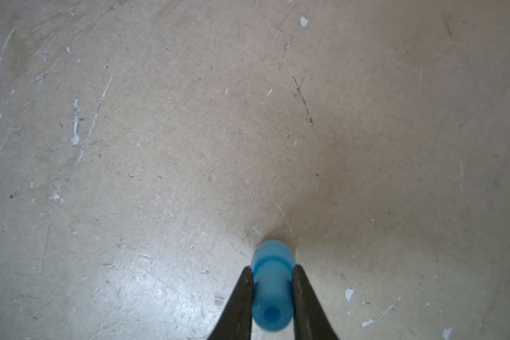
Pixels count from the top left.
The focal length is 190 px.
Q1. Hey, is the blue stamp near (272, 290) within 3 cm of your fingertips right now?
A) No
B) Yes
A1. B)

